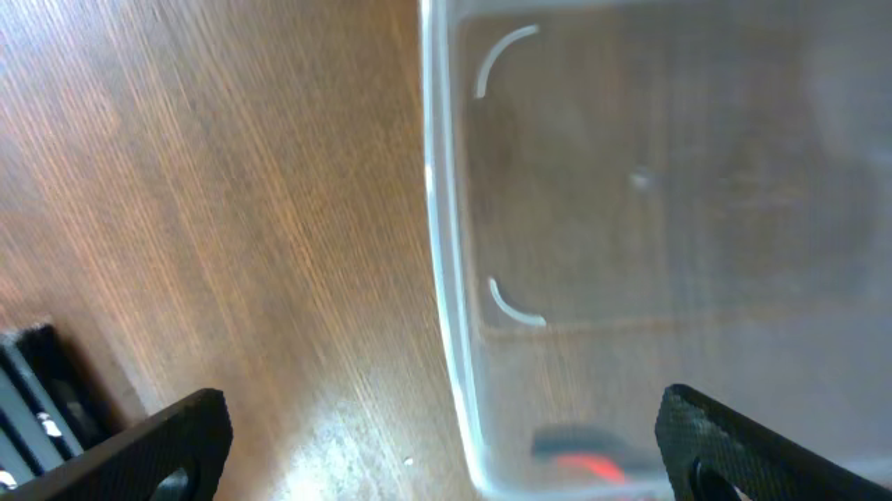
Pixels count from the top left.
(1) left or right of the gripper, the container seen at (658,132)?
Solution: My answer: right.
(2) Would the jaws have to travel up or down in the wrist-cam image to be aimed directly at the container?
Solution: Up from the camera's view.
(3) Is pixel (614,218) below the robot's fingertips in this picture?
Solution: No.
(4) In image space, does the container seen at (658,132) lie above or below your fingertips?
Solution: The container seen at (658,132) appears above the fingertips in the frame.
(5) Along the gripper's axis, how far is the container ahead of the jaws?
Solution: 147 mm.
